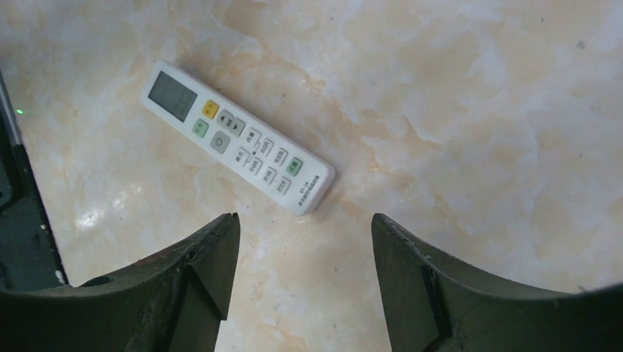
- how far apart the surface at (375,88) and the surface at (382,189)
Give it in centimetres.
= 6.2
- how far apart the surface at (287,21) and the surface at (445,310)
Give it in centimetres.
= 20.1
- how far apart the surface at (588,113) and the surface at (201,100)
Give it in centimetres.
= 22.0
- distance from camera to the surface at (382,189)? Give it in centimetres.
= 19.1
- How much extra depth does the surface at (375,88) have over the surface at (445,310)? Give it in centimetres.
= 12.4
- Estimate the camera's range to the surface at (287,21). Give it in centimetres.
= 21.1
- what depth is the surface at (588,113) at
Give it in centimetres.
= 16.0
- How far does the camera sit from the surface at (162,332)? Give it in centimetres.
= 7.3
